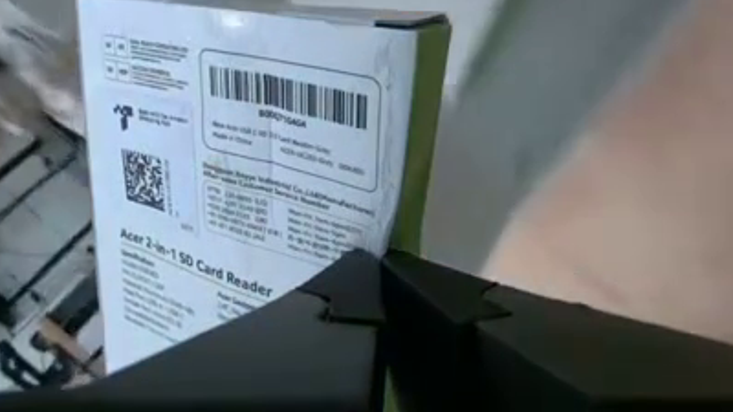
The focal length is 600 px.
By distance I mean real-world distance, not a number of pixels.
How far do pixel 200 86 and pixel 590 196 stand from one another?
200 mm

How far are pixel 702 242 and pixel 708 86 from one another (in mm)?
76

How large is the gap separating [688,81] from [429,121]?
144 millimetres

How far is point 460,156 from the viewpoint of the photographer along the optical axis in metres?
0.290

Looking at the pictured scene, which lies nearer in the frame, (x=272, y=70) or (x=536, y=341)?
(x=536, y=341)

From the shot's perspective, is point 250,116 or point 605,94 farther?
point 605,94

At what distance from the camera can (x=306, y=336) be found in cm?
5.7

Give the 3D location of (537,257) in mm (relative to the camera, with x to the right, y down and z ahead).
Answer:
(86, 26, 313)

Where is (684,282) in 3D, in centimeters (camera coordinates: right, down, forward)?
(13.8, 3.3, 27.3)

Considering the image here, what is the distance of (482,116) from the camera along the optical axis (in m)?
0.263

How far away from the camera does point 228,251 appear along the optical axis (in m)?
0.120

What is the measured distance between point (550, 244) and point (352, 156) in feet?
0.721

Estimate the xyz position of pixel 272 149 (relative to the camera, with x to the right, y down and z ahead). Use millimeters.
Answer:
(-18, -11, 110)

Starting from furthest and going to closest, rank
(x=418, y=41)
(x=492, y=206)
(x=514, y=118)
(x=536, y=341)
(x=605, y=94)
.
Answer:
(x=492, y=206) → (x=514, y=118) → (x=605, y=94) → (x=418, y=41) → (x=536, y=341)

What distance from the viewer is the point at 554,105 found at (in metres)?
0.240

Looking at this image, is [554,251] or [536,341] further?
[554,251]

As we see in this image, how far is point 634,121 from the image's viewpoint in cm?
22.7

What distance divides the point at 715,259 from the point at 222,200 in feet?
0.721

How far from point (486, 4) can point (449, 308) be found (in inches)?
7.08

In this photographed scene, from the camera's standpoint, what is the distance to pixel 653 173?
0.785 ft

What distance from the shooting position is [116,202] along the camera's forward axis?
0.429 ft

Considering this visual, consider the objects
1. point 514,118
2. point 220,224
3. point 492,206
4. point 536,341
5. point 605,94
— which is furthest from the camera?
point 492,206

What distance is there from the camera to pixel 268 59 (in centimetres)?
10.5
